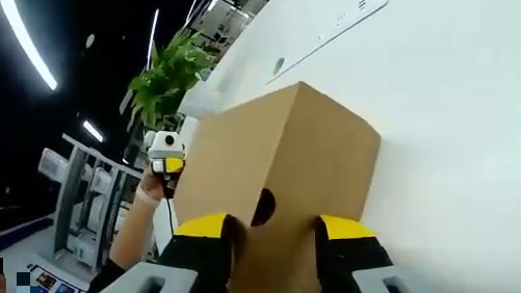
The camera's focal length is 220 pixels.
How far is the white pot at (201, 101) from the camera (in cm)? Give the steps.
True size ≈ 12.9 cm
Edges: (193, 118), (209, 86)
Apparent size = sqrt((209 - 193)^2 + (118 - 86)^2) = 36 px
Depth = focal length * true size / apparent size = 220 * 12.9 / 36 = 78.8 cm
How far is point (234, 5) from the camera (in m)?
4.523
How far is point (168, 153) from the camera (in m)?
0.424
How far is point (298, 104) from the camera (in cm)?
11.4
